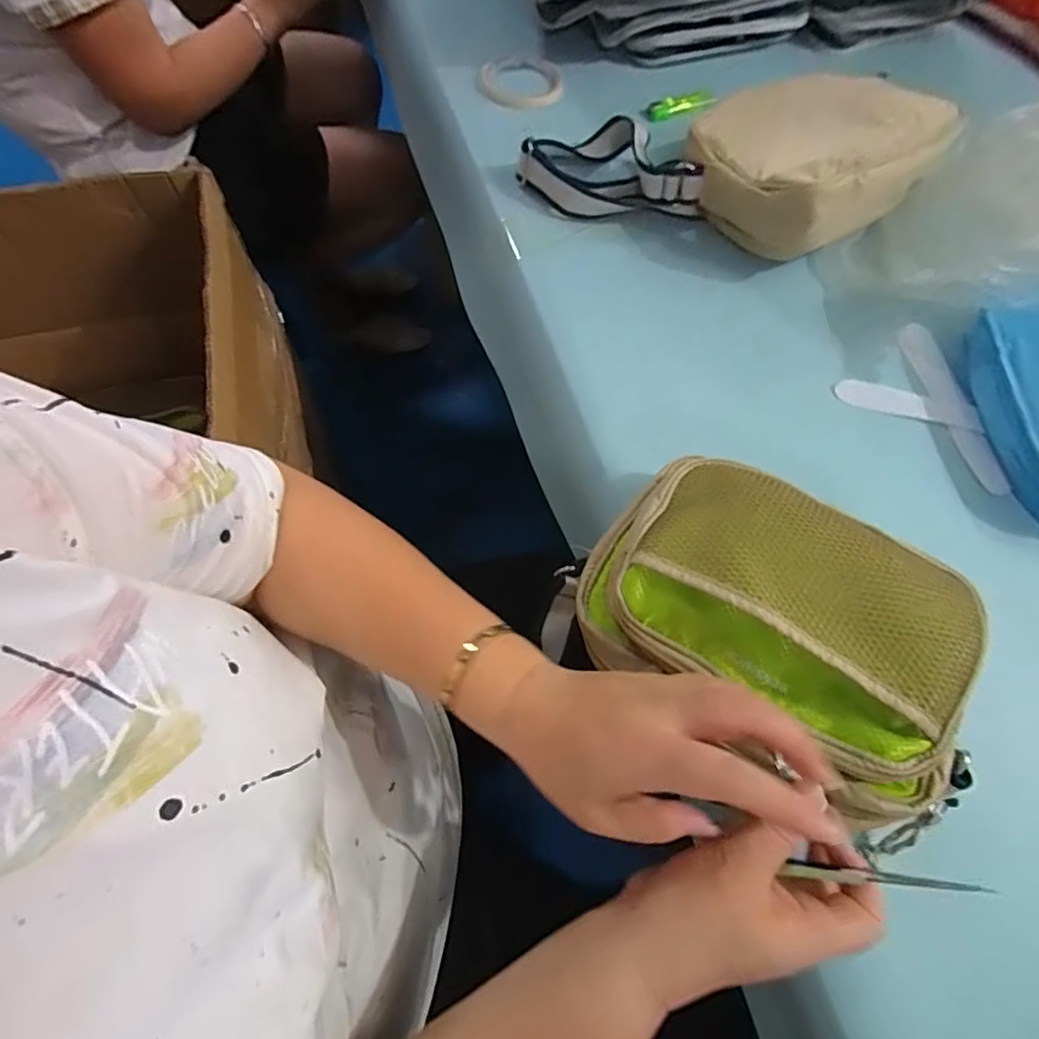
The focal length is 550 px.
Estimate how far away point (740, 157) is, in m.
0.486
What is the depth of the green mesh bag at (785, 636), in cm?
32.5
